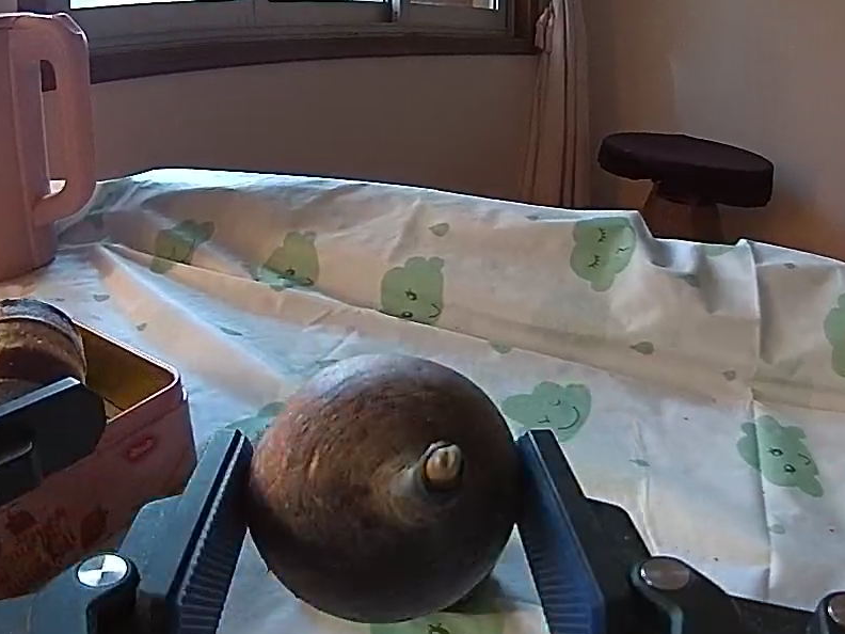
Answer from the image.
the round brown fruit at 384,490 depth (from camera): 9.3 centimetres.
the round brown fruit at 384,490 breadth: 4.4 centimetres.
